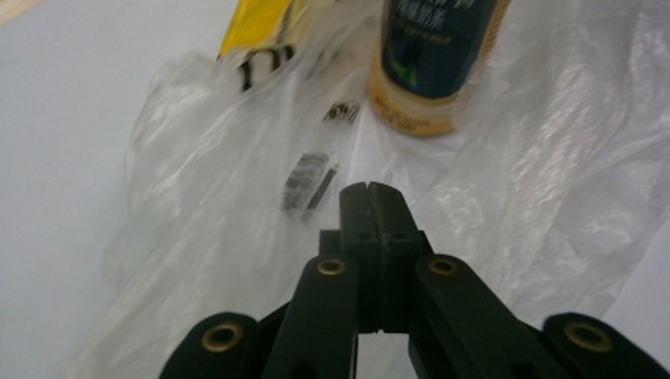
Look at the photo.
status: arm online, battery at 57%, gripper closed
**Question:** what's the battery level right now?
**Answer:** 57%

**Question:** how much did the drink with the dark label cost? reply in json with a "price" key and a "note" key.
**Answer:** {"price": null, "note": "can't tell the price from the photo"}

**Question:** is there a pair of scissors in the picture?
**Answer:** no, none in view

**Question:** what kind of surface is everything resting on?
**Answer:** it's a plain, pale surface that looks white or light grey.

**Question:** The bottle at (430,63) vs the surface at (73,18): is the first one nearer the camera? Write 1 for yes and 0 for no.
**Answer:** 1

